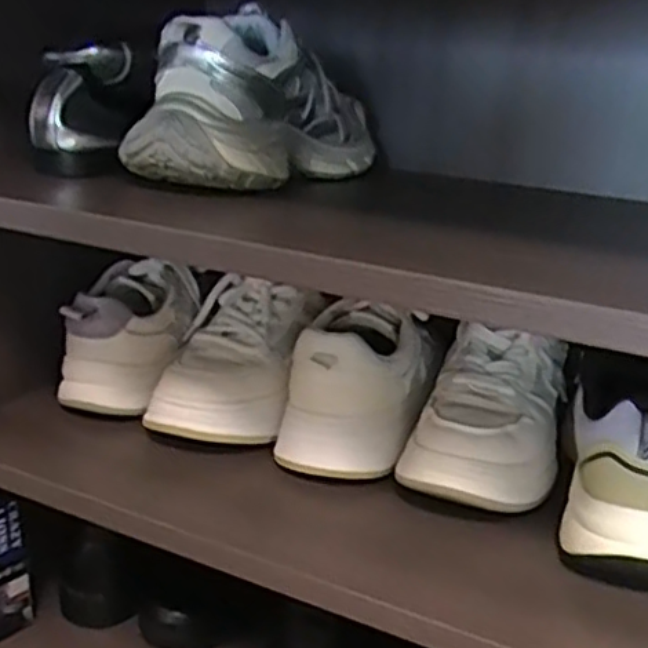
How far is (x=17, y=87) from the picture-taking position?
23.65 inches

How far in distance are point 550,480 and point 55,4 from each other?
0.484 meters

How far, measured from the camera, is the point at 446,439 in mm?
516

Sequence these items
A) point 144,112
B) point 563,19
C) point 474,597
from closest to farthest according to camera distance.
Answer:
point 474,597, point 144,112, point 563,19

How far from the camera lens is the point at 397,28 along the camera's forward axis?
2.312 feet

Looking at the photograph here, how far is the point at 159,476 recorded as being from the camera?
1.996 feet

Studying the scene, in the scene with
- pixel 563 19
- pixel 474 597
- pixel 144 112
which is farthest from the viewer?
pixel 563 19

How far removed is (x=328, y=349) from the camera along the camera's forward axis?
555 mm

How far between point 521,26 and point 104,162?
1.171 ft

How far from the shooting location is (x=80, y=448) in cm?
63.5

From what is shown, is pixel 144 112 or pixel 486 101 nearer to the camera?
pixel 144 112

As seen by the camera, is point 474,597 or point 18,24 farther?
point 18,24

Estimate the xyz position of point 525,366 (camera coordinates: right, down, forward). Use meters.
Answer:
(0.150, 0.031, 0.596)

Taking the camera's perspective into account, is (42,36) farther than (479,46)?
No

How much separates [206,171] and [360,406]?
0.612 ft

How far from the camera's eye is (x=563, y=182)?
0.685 metres

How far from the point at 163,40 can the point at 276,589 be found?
350mm

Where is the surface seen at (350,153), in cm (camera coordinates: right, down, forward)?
(2.2, -14.0, 67.5)

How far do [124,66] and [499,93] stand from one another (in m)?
0.310

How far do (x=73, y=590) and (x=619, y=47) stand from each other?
0.632 m

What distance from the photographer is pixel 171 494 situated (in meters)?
0.592

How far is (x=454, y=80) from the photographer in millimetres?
713

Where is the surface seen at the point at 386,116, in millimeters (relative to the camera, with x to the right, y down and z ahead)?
(58, -189, 749)
